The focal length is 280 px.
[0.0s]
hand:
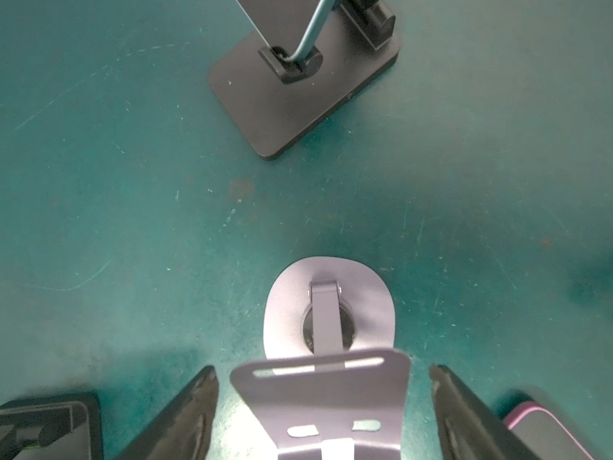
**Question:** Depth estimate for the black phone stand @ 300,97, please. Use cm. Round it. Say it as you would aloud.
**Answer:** Eighteen centimetres.

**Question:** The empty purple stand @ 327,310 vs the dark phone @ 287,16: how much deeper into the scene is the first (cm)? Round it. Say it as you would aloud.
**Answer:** Four centimetres.

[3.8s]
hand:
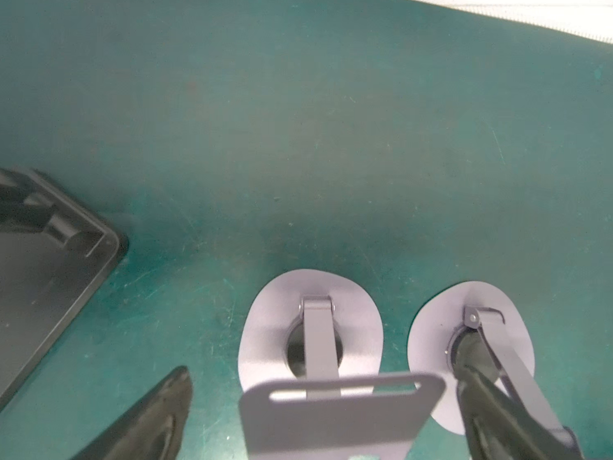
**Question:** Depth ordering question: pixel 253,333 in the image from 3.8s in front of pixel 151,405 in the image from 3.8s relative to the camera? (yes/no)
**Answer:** No.

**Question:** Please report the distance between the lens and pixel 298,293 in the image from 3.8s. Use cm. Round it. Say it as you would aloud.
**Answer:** Seventeen centimetres.

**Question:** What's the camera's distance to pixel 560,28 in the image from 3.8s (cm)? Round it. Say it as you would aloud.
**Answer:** Twenty centimetres.

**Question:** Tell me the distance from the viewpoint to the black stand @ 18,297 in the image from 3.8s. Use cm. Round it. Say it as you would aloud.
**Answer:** Fifteen centimetres.

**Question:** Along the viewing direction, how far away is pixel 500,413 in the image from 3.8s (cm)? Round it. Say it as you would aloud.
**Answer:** Seven centimetres.

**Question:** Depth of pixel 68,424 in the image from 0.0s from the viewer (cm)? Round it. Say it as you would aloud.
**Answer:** Eighteen centimetres.

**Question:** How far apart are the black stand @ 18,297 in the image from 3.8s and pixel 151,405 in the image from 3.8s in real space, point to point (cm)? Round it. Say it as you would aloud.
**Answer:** Thirteen centimetres.

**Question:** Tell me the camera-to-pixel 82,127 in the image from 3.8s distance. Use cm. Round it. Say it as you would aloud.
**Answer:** Seventeen centimetres.

